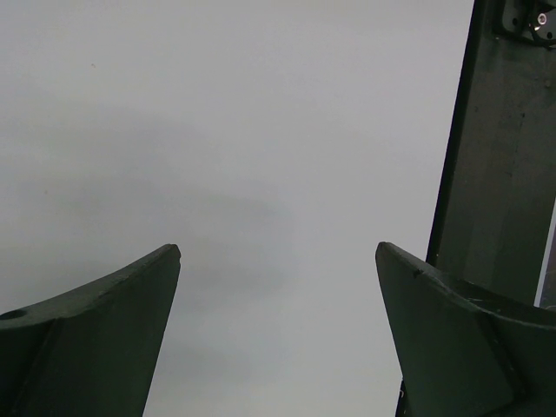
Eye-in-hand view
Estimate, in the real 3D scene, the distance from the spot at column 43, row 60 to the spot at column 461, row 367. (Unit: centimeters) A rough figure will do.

28

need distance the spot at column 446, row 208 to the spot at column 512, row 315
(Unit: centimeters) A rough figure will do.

25

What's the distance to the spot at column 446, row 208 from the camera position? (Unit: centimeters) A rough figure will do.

30

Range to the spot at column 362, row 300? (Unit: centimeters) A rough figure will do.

29

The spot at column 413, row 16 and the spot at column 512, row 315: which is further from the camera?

spot at column 413, row 16

